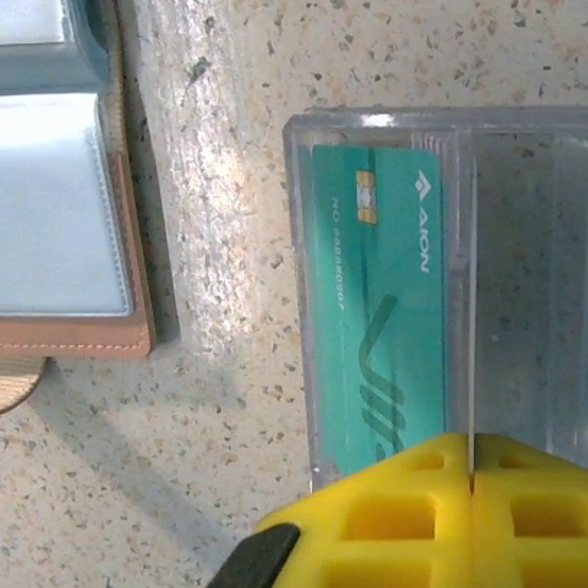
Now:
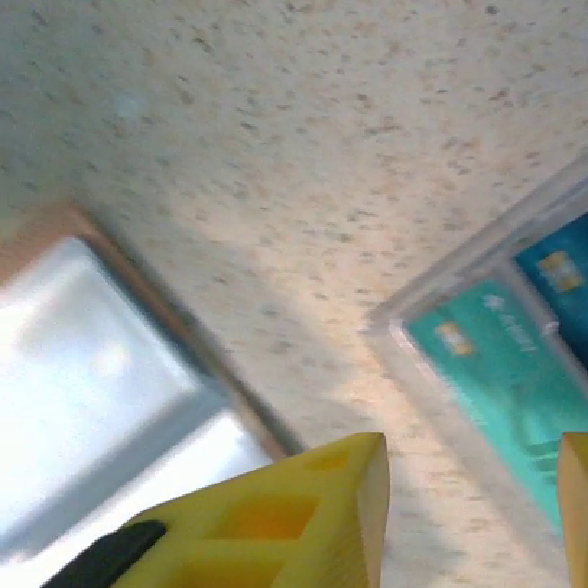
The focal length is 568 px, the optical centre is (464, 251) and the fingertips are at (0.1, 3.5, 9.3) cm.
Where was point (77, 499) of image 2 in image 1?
out of view
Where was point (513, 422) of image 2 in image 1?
[366, 332]
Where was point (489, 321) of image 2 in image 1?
[411, 207]
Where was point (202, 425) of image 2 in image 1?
[63, 93]
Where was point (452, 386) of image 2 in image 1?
[337, 247]
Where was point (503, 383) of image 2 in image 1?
[381, 285]
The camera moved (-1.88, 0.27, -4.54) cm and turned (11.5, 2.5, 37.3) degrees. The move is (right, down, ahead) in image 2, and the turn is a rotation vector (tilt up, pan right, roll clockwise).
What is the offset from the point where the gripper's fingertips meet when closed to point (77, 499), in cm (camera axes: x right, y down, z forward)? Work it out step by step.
Same point in image 1: out of view, so can't triangulate
Estimated depth ≈ 17.9 cm
Right of the camera ≈ -12.4 cm
Down from the camera ≈ 7.9 cm
From the fingertips = (right, down, depth) − fingertips = (-12.4, 7.9, 17.9) − (0.1, 3.5, 9.3) = (-12.5, 4.4, 8.6) cm
Would closing now pinch that exact spot? no
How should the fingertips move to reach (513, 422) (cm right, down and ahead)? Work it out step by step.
Same point in image 1: (366, 332)
Lens distortion: small
Corrected for the turn = (366, 332) rotated by (-11.5, -2.5, -37.3) degrees = (447, 501)
Parallax in y = 501 − 422 = 79 px
Pixels from centre = 501 − 251 = 250 px
Depth = (focal length × move down − pixels from centre × move ahead) ÷ parallax = (568 × 0.27 − 250 × (-4.54)) ÷ 79 = (153.36 − (-1135)) ÷ 79 = 1288.36 ÷ 79 = 16.3 cm
Right of the camera = (x − centre x) × depth ÷ focal length = (513 − 464) × 16.3 ÷ 568 = 1.4 cm
Down from the camera = (y − centre y) × depth ÷ focal length = (422 − 251) × 16.3 ÷ 568 = 4.9 cm
From the fingertips = (right, down, depth) − fingertips = (1.4, 4.9, 16.3) − (0.1, 3.5, 9.3) = (1.3, 1.4, 7.0) cm
Would closing now pinch that exact spot? no
